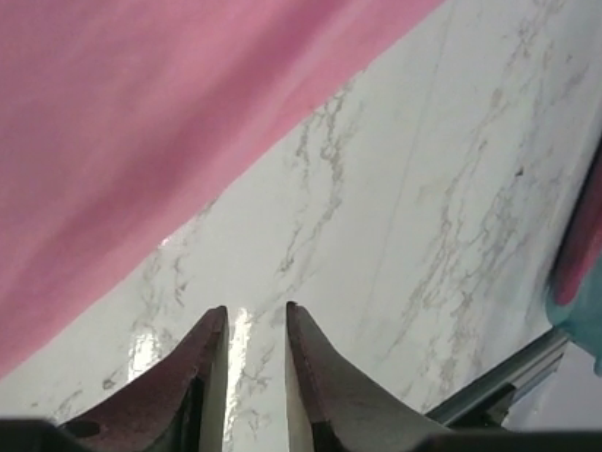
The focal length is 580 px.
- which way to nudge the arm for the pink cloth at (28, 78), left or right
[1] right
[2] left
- 2
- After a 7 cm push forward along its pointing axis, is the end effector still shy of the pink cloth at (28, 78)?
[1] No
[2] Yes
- 1
